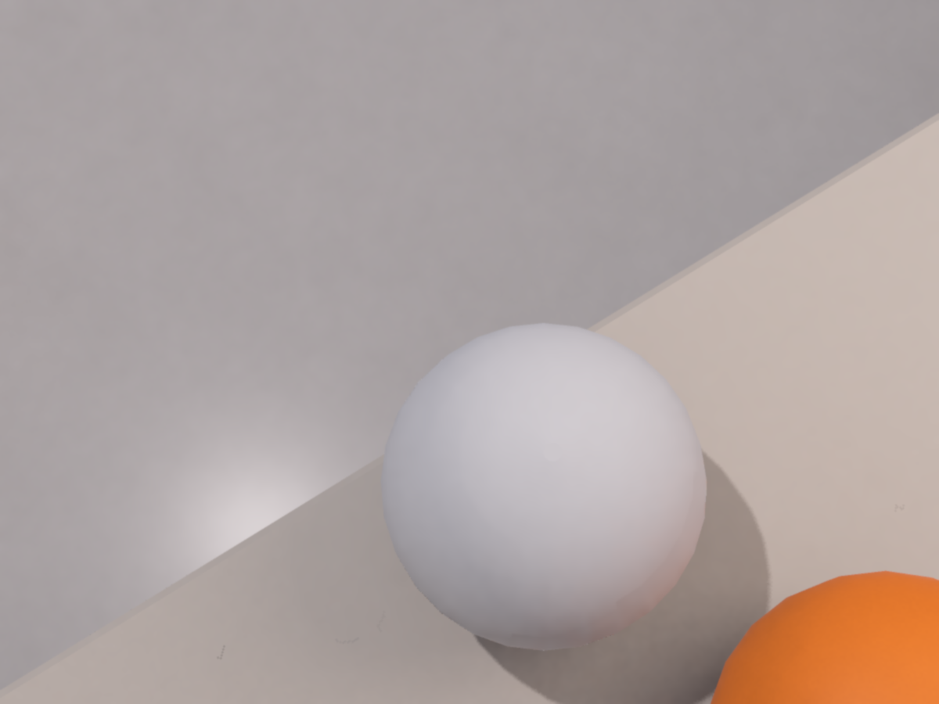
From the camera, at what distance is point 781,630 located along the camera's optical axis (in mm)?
230

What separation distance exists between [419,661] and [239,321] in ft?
2.77

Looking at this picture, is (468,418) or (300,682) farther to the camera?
(300,682)

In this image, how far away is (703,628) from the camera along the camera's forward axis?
0.28m

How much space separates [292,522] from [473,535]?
0.244 feet

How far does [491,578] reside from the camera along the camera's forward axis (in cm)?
22.3

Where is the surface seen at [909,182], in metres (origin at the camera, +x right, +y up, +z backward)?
(0.111, 0.043, -0.307)

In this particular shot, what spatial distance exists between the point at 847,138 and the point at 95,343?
71.9cm

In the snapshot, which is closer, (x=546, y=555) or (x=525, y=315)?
(x=546, y=555)

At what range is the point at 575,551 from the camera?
22.0 centimetres

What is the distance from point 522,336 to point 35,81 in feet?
3.43

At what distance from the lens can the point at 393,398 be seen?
1.07 m

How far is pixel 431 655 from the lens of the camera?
10.80 inches

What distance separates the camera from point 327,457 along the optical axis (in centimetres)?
105.6

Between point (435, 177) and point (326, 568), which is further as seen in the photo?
point (435, 177)

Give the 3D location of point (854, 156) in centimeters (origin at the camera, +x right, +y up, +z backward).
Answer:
(36.0, 18.3, -113.5)

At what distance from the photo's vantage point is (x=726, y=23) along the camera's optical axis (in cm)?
117.5
